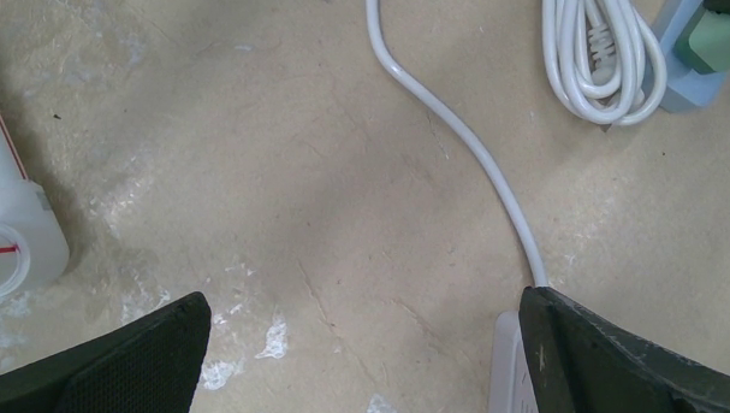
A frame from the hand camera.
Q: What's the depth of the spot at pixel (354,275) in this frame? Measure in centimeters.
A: 28.8 centimeters
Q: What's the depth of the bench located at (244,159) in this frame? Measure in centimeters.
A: 28.6 centimeters
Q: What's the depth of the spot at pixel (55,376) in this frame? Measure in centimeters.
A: 8.7 centimeters
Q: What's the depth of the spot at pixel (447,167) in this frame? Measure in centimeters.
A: 29.3 centimeters
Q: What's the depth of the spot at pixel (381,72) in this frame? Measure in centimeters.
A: 29.1 centimeters
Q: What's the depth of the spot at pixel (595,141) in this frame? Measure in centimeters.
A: 29.8 centimeters
